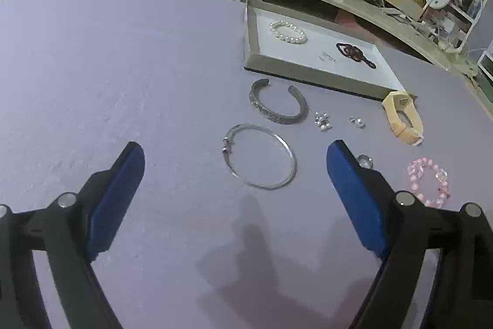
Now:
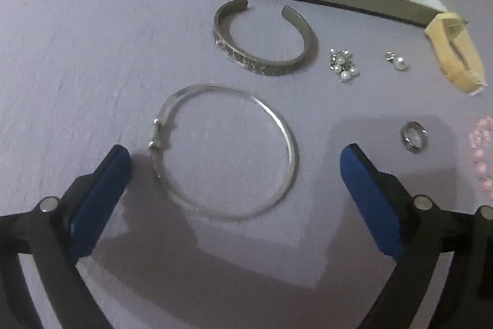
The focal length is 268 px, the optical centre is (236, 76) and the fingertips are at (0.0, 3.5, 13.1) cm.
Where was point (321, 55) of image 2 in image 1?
[309, 115]
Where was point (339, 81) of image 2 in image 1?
[319, 130]
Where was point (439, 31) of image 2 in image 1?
[390, 103]
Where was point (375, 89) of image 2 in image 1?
[341, 136]
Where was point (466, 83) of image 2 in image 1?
[408, 137]
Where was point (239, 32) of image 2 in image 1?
[263, 98]
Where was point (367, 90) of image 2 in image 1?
[336, 136]
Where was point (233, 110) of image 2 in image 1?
[262, 138]
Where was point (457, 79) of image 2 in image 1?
[401, 135]
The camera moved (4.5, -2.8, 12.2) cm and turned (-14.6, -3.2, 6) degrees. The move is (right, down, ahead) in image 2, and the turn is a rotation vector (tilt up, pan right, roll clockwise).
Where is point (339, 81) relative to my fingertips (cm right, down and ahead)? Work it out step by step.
In image 1: (319, 130)
Lens distortion: small
Corrected for the turn = (319, 130) rotated by (14.6, 3.2, -6) degrees = (336, 52)
Disparity in y = 52 − 81 = -29 px
Pixels from centre = 52 − 76 = -24 px
Depth = (focal length × move down − pixels from centre × move ahead) ÷ disparity = (268 × (-2.8) − (-24) × 12.2) ÷ (-29) = (-750.4 − (-292.8)) ÷ (-29) = -457.6 ÷ (-29) = 15.8 cm
Right of the camera ≈ 6.4 cm
Down from the camera ≈ 0.3 cm
Offset = (right, down, depth) − fingertips = (6.4, 0.3, 15.8) − (0.0, 3.5, 13.1) = (6.4, -3.2, 2.7) cm
Between the fingers? no
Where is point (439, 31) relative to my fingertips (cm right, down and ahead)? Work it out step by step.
In image 1: (390, 103)
Lens distortion: too large to triangulate
Depth ≈ 19.8 cm
Right of the camera ≈ 19.2 cm
Down from the camera ≈ -4.3 cm
Offset = (right, down, depth) − fingertips = (19.2, -4.3, 19.8) − (0.0, 3.5, 13.1) = (19.2, -7.8, 6.7) cm
Between the fingers? no
